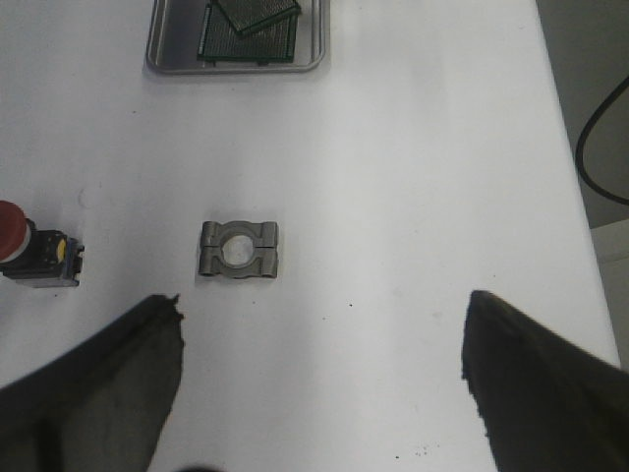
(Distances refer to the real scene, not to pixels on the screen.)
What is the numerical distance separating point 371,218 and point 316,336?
91 mm

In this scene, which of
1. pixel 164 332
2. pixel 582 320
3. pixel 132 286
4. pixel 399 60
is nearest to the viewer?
pixel 164 332

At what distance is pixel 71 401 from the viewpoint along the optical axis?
0.069 m

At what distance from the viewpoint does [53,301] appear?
0.333 meters

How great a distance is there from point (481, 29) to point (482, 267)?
206 millimetres

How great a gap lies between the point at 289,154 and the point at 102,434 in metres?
0.301

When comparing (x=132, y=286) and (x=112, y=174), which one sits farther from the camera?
(x=112, y=174)

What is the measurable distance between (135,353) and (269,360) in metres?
0.235

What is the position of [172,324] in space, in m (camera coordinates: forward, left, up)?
(0.103, 0.030, -0.024)

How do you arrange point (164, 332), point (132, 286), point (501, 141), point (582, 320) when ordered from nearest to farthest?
point (164, 332)
point (582, 320)
point (132, 286)
point (501, 141)

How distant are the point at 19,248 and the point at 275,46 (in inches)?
9.58

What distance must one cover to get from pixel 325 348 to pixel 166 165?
0.182m

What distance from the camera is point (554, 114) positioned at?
1.207 ft

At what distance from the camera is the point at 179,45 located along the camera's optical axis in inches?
16.11

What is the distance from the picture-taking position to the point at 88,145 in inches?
14.93

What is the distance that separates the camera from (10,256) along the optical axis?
27.6cm

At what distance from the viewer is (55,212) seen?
0.358 m

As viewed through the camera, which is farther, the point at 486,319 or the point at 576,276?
the point at 576,276

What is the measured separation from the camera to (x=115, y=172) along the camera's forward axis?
36.9 cm

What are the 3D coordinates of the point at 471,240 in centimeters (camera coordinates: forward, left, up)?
(33.4, -10.8, -1.8)

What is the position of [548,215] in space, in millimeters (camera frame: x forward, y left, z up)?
(338, -162, -1)

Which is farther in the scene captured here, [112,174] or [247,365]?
[112,174]

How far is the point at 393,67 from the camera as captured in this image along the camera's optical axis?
1.289ft
